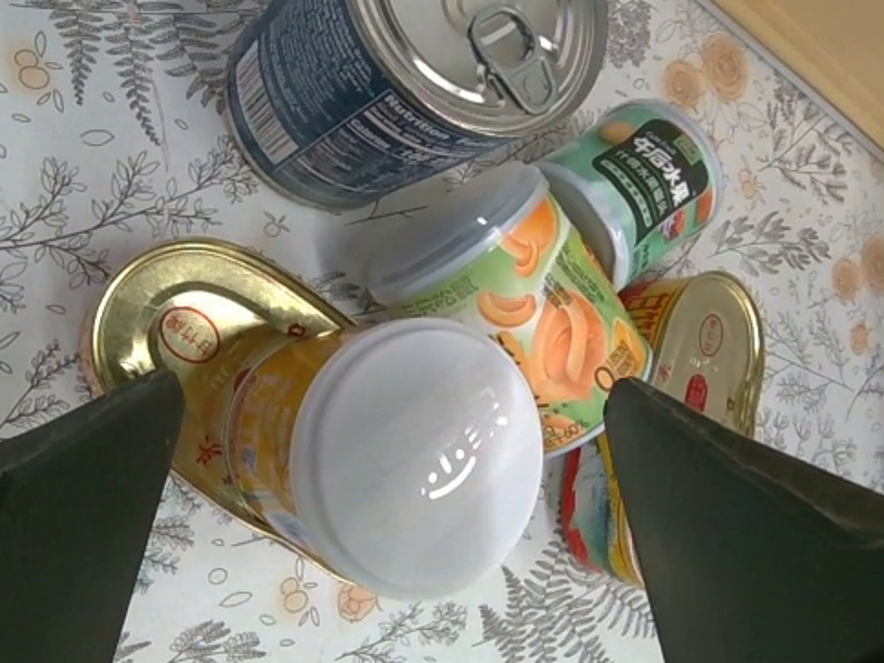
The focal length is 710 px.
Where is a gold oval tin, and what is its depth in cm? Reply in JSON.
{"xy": [198, 307], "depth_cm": 21.4}
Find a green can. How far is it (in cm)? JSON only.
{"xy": [636, 181], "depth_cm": 27.2}
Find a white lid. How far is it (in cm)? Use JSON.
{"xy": [417, 463], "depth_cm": 16.2}
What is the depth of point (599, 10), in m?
0.207
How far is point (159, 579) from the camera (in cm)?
24.1
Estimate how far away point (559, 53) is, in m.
0.202
